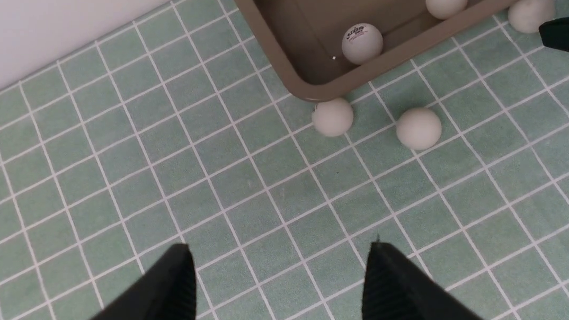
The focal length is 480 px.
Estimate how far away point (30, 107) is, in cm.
53.0
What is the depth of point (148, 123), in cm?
50.8
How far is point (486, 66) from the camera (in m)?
0.479
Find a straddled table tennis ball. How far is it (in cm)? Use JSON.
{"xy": [420, 126], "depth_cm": 43.5}
